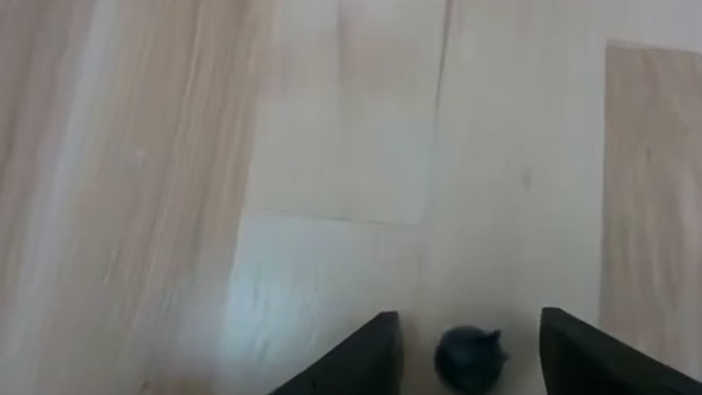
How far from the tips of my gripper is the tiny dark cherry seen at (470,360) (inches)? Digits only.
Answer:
0.3
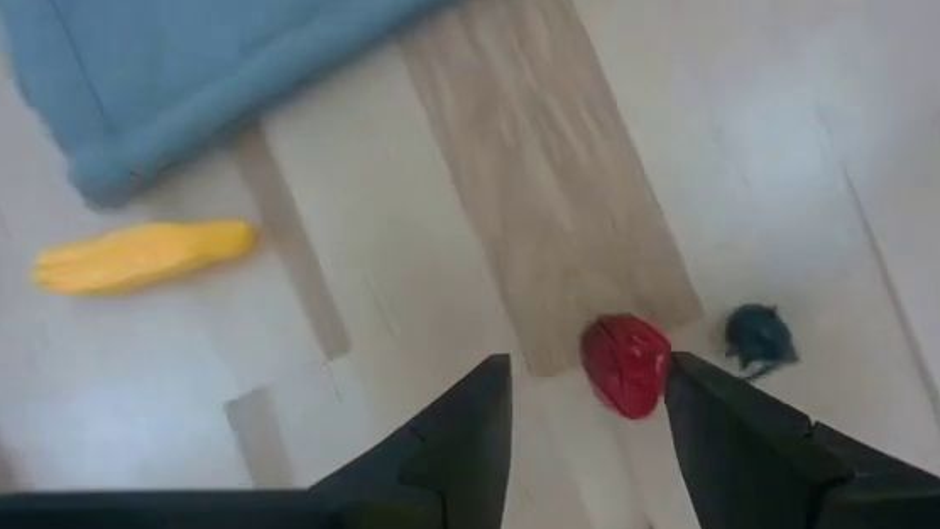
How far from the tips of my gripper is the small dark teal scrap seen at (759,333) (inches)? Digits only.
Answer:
2.0
